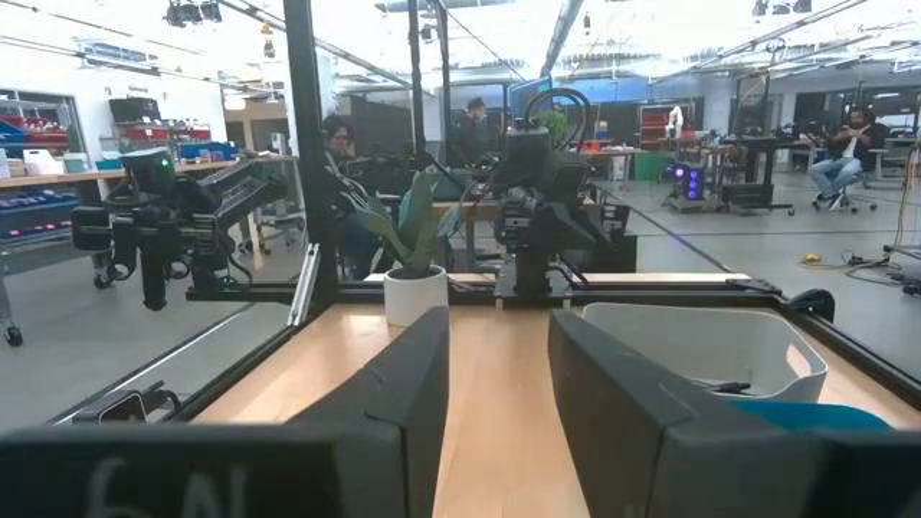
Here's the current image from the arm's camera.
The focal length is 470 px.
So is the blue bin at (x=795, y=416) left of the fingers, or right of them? right
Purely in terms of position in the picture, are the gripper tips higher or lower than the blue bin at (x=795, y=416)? higher
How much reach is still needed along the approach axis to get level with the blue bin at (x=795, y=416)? approximately 18.3 centimeters
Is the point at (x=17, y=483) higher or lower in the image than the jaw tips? lower
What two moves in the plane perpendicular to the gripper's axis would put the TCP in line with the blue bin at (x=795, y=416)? 24.1 centimeters to the right / 17.5 centimeters down
